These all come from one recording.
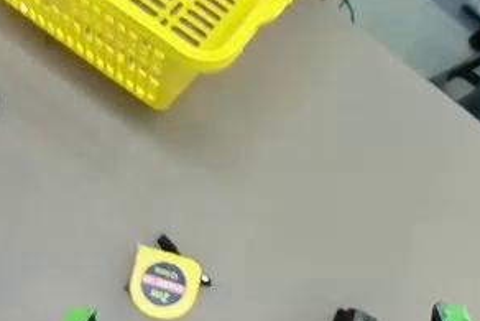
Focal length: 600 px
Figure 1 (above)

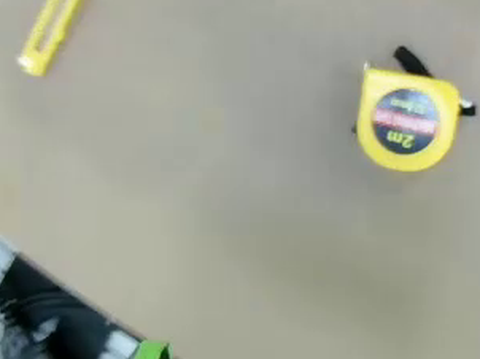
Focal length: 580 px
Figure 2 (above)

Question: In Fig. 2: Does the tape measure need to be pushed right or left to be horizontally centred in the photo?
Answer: left

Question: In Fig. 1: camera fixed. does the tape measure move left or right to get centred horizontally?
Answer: right

